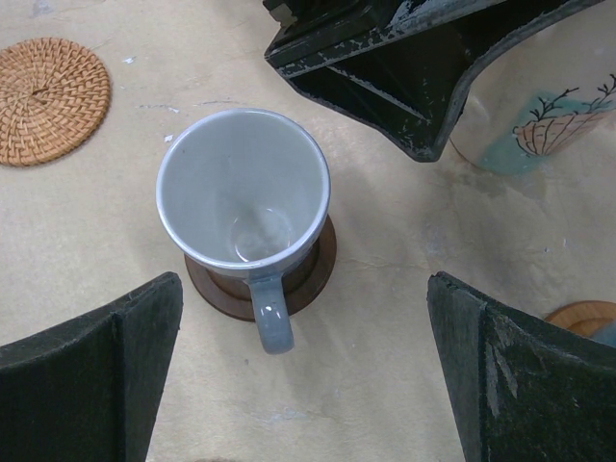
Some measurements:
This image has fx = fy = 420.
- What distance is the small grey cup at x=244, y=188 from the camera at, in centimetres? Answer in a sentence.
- The small grey cup at x=244, y=188 has a depth from the camera of 22.5 cm.
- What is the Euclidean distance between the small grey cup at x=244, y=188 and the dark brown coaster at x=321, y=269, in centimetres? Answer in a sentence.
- Taking depth into account, the small grey cup at x=244, y=188 and the dark brown coaster at x=321, y=269 are 6.5 cm apart.
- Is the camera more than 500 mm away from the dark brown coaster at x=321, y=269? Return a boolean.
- false
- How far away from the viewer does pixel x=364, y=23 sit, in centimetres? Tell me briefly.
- Measured from the camera, pixel x=364, y=23 is 10.7 cm away.
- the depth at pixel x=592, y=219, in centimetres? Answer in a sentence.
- From the viewpoint of this photo, pixel x=592, y=219 is 26.2 cm away.
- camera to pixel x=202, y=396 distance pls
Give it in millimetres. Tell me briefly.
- Pixel x=202, y=396 is at a depth of 227 mm.
